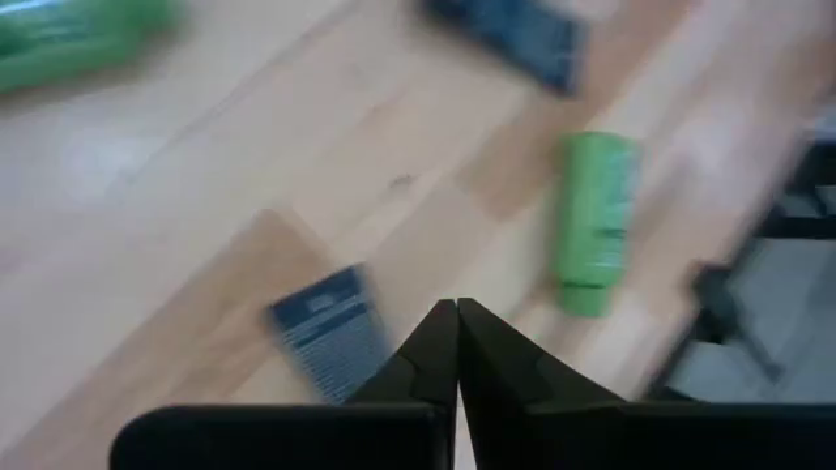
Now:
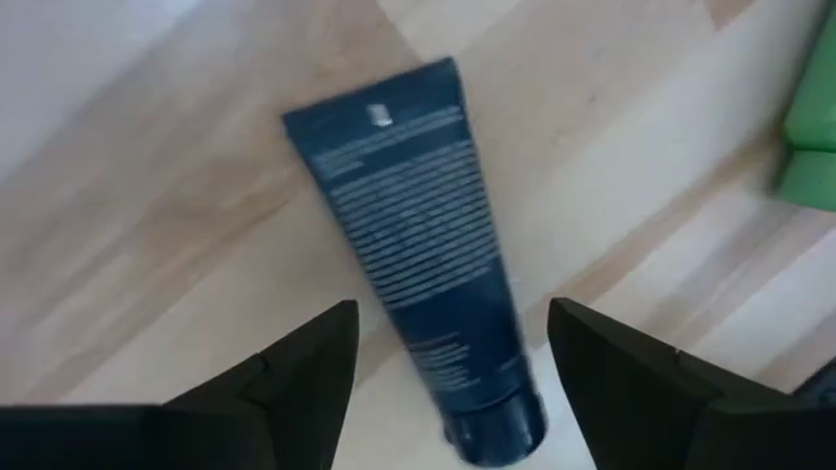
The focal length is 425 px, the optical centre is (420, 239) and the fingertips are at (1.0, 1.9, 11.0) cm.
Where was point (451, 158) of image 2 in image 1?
[359, 323]
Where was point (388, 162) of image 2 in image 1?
[331, 327]
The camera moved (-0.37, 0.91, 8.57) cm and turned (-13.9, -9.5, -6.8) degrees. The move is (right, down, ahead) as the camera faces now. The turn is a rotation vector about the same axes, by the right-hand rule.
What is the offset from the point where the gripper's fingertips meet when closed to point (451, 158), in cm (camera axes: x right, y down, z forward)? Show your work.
In image 1: (359, 323)
Lens distortion: small
Corrected for the turn = (359, 323) rotated by (13.9, 9.5, 6.8) degrees = (427, 215)
Shift in y = 215 - 158 = 57 px
Pixels from centre = 215 - 239 = -24 px
Depth = (focal length · move down - pixels from centre · move ahead) / shift = (425 · 0.91 - (-24) · 8.57) / 57 = (386.75 - (-205.68)) / 57 = 592.43 / 57 = 10.4 cm
Right of the camera = (x - centre x) · depth / focal length = (451 - 420) · 10.4 / 425 = 0.8 cm
Down from the camera = (y - centre y) · depth / focal length = (158 - 239) · 10.4 / 425 = -2.0 cm
Offset = (right, down, depth) - fingertips = (0.8, -2.0, 10.4) - (1.0, 1.9, 11.0) = (-0.2, -3.9, -0.6) cm
Between the fingers? no
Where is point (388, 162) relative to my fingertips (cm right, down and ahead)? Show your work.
In image 1: (331, 327)
Lens distortion: small
Corrected for the turn = (331, 327) rotated by (13.9, 9.5, 6.8) degrees = (400, 215)
Shift in y = 215 - 162 = 53 px
Pixels from centre = 215 - 239 = -24 px
Depth = (focal length · move down - pixels from centre · move ahead) / shift = (425 · 0.91 - (-24) · 8.57) / 53 = (386.75 - (-205.68)) / 53 = 592.43 / 53 = 11.2 cm
Right of the camera = (x - centre x) · depth / focal length = (388 - 420) · 11.2 / 425 = -0.8 cm
Down from the camera = (y - centre y) · depth / focal length = (162 - 239) · 11.2 / 425 = -2.0 cm
Offset = (right, down, depth) - fingertips = (-0.8, -2.0, 11.2) - (1.0, 1.9, 11.0) = (-1.8, -3.9, 0.2) cm
Between the fingers? no
